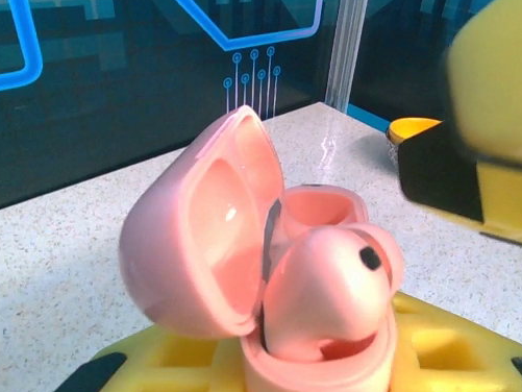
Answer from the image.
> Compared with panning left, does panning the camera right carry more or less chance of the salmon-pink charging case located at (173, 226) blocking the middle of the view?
less
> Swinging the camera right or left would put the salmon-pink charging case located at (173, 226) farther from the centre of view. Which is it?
right
